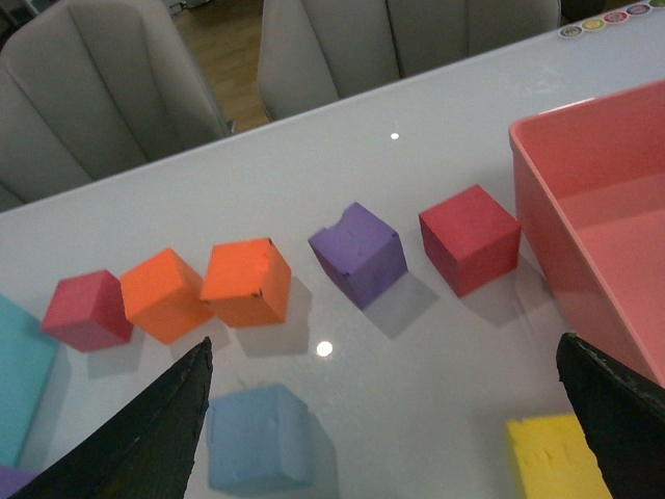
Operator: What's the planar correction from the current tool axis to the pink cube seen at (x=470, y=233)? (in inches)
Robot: To center the pink cube seen at (x=470, y=233) on the tool axis, the gripper moves 4.0 inches to the right and 3.2 inches down.
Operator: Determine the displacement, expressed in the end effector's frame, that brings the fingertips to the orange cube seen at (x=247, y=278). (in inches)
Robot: Move 3.4 inches to the left, 5.3 inches down and 9.2 inches forward.
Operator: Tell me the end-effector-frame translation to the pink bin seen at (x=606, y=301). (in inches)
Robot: The fingertips will meet the pink bin seen at (x=606, y=301) after a gripper-frame move of 5.7 inches to the right, 2.7 inches down and 4.4 inches forward.
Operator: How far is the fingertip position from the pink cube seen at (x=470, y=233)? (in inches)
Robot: roughly 10.1 inches
